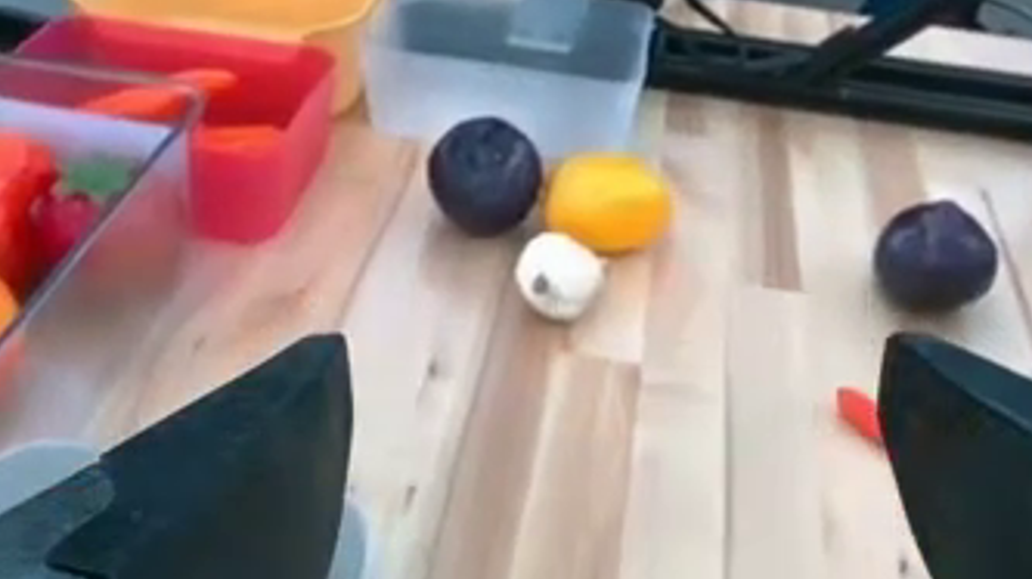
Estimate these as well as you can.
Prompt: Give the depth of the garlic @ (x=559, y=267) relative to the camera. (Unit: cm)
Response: ~52.3 cm

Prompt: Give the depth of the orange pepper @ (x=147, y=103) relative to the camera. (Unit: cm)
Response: ~52.1 cm

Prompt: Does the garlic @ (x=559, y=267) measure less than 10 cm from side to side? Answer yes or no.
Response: Yes

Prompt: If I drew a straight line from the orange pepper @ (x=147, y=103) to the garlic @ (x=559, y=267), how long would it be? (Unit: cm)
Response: ~23.0 cm

